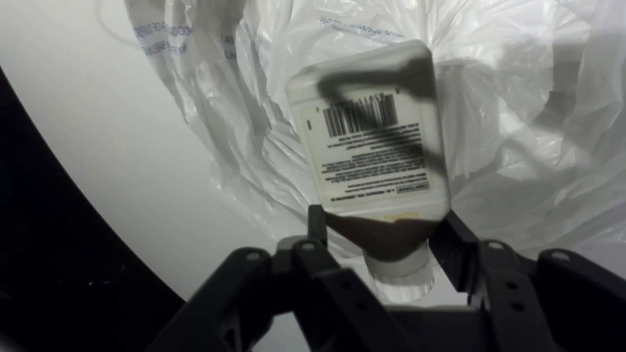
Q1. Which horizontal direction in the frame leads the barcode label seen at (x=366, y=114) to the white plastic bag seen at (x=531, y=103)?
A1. right

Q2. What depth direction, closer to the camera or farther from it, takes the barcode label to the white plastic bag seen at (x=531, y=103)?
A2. farther

